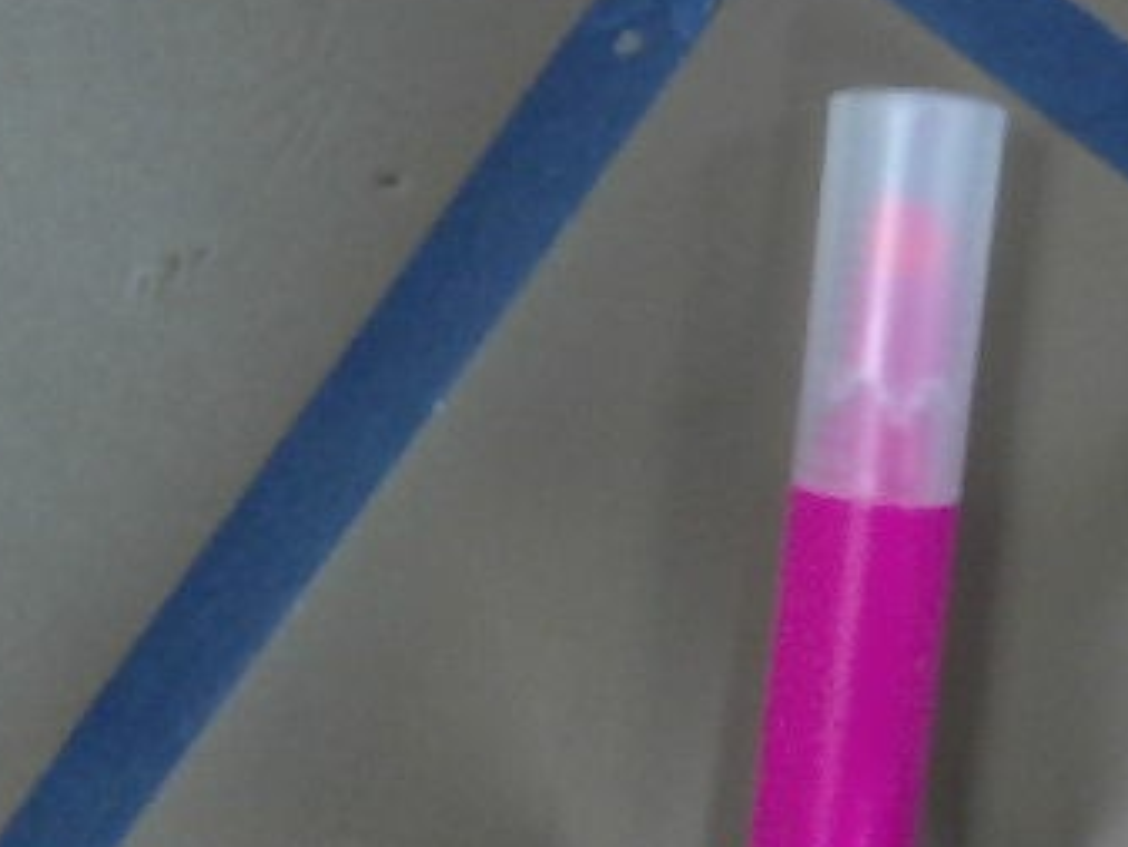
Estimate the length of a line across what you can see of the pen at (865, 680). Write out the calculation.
True size ~ 1.5 cm
Opposite edges: (769, 670), (936, 689)
Apparent size = sqrt((936 - 769)**2 + (689 - 670)**2) = 168 px
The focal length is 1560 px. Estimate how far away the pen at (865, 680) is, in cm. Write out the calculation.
Depth = focal length * true size / apparent size = 1560 * 1.5 / 168 = 13.9 cm
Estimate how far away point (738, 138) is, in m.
0.145
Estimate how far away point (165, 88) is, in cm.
14.4
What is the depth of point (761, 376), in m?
0.147
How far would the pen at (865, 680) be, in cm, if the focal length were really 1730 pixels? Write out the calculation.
Depth = focal length * true size / apparent size = 1730 * 1.5 / 168 = 15.4 cm
